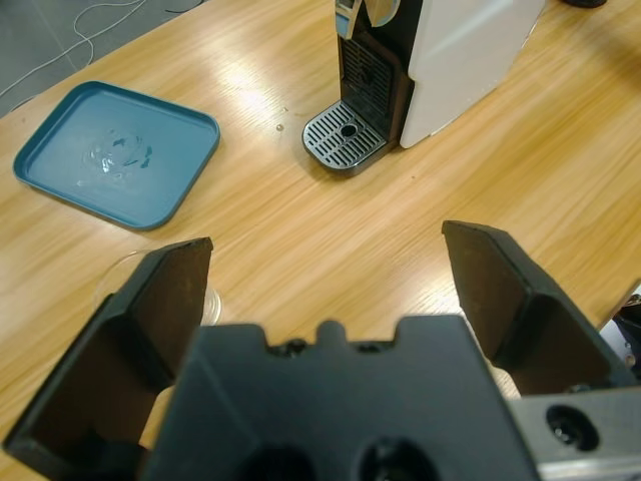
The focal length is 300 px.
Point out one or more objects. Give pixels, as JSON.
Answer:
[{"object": "tumbler", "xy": [113, 282]}]

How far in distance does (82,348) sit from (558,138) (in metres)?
0.48

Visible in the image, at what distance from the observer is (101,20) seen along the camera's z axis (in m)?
1.62

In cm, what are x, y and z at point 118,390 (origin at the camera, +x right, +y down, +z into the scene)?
(-5.2, 3.3, 7.4)

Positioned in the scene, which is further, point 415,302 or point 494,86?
point 494,86

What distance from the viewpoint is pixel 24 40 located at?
5.278ft

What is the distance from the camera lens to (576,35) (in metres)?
0.42

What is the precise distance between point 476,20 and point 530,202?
19.5cm

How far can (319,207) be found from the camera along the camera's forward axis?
345 mm

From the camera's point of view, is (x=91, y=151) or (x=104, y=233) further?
(x=91, y=151)

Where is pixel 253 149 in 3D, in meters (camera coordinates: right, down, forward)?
(-0.092, -0.138, 0.374)

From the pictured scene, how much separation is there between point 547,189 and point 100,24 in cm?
233.5

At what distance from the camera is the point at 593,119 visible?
0.37 meters

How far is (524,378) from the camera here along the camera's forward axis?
0.276ft

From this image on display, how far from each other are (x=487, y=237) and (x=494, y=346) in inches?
1.31

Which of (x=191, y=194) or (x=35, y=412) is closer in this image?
(x=35, y=412)

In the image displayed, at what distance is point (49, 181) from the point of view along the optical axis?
1.202 ft

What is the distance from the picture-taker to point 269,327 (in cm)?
30.3
